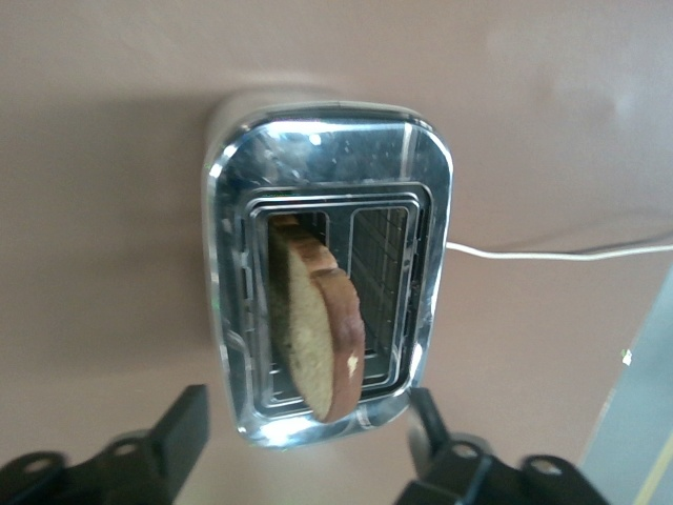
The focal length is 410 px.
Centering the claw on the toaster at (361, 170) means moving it 24 millimeters right and 99 millimeters up.
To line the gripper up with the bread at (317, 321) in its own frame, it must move 16 millimeters up.
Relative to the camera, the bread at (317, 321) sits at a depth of 224 millimeters.
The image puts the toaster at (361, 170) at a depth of 234 millimeters.
